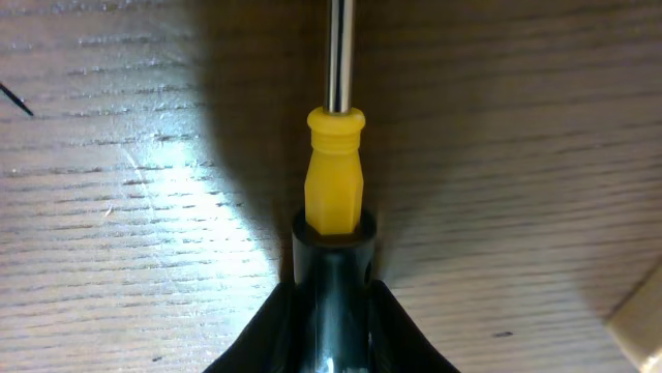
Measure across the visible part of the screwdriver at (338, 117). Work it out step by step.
Actual size ≈ 1.1 cm
Edges: (308, 117), (364, 118)
Size in pixels = √((364 - 308)² + (118 - 117)²) = 56 px
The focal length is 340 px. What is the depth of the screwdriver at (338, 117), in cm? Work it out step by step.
Distance from the camera = focal length · actual size / size in pixels = 340 · 1.1 / 56 = 6.7 cm
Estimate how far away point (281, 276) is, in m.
0.094
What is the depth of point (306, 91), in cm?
6.5
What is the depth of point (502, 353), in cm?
12.6
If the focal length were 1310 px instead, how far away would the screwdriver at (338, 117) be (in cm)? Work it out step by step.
Distance from the camera = focal length · actual size / size in pixels = 1310 · 1.1 / 56 = 25.7 cm
